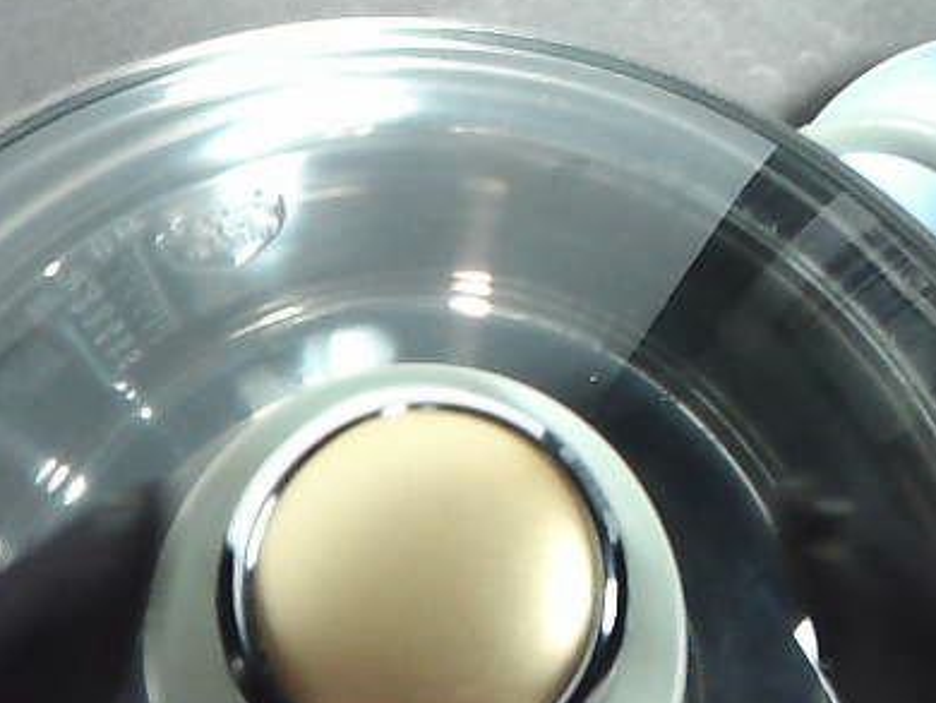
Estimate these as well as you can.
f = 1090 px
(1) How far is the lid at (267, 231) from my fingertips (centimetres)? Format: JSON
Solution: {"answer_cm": 10.0}
